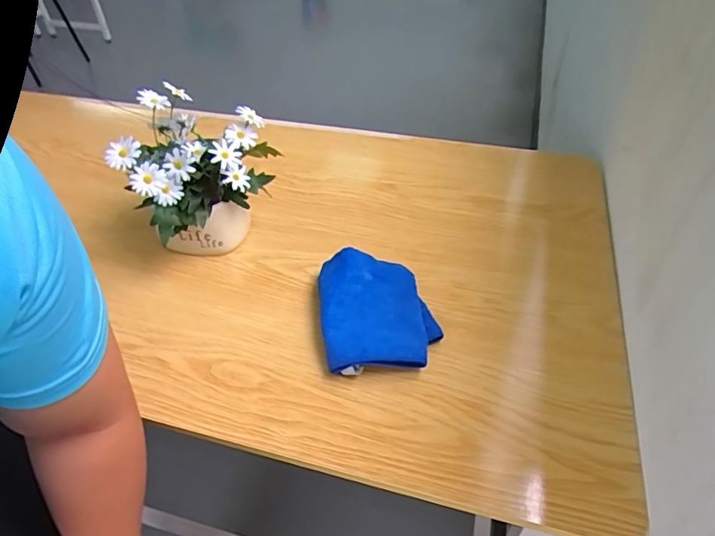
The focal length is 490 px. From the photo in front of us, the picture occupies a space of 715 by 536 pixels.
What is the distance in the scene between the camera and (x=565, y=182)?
0.714 metres

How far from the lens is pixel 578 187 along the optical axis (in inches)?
27.62

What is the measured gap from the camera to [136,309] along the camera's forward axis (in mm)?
567

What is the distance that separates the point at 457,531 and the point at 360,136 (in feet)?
2.599

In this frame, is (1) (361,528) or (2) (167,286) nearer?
(2) (167,286)

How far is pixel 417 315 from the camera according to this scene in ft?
1.720

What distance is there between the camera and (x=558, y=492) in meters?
0.407

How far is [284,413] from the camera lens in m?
0.467

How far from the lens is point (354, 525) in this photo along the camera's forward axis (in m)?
1.040

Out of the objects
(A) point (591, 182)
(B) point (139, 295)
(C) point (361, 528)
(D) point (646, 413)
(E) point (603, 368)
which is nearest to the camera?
(D) point (646, 413)

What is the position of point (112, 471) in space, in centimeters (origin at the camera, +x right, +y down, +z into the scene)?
(-18.9, 15.7, 38.1)

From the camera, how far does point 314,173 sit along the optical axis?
77.0 centimetres

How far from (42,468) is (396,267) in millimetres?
378

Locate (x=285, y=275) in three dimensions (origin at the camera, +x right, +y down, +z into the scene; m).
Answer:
(-0.088, 0.009, 0.607)

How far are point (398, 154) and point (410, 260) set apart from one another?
258 millimetres

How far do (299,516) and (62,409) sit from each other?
841 millimetres

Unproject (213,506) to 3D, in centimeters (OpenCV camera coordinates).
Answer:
(-31.9, 52.7, 109.1)

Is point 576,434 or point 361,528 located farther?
point 361,528

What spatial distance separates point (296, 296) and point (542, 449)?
0.304m

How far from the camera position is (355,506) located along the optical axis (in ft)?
3.429

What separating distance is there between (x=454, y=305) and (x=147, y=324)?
346 mm

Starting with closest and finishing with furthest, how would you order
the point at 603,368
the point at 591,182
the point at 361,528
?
the point at 603,368
the point at 591,182
the point at 361,528

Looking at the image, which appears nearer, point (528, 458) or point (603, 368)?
point (528, 458)
